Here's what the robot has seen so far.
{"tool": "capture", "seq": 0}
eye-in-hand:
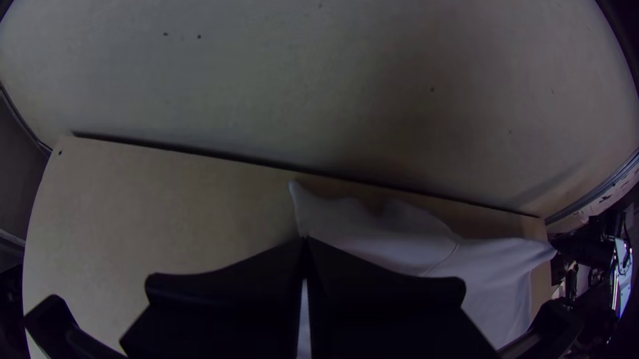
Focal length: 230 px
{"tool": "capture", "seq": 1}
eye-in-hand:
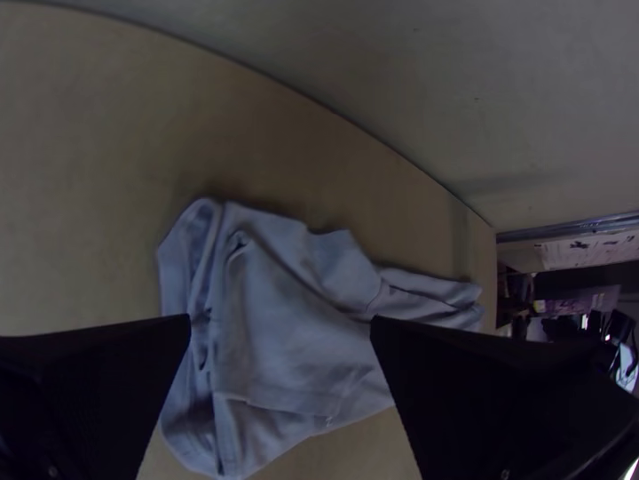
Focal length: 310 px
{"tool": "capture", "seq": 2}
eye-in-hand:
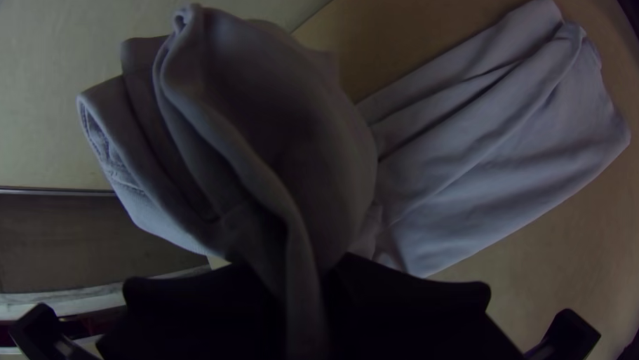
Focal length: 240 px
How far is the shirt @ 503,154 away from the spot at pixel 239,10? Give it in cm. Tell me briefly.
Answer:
Looks like 35.7 cm.
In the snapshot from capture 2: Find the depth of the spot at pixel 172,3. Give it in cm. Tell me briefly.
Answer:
Close to 19.5 cm.
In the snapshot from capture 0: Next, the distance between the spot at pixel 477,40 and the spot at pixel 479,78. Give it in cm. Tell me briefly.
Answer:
About 4.1 cm apart.
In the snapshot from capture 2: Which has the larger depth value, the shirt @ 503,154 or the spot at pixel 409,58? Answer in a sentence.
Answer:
I think the spot at pixel 409,58.
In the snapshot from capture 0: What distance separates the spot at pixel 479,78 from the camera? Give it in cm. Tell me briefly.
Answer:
Depth: 14.4 cm.
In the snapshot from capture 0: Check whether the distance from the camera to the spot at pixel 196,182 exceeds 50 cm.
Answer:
No.
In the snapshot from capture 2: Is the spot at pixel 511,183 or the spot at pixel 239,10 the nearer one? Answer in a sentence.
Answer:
The nearer one is the spot at pixel 511,183.
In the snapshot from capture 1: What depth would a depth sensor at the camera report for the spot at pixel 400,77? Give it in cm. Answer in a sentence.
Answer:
It's 30.6 cm away.
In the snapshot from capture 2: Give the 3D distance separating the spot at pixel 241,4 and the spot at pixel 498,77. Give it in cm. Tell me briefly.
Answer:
Around 31.9 cm, point to point.
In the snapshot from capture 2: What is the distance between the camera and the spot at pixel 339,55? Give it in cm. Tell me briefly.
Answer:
Depth: 28.9 cm.
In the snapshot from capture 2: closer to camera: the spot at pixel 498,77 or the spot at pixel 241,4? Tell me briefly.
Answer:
Closer: the spot at pixel 498,77
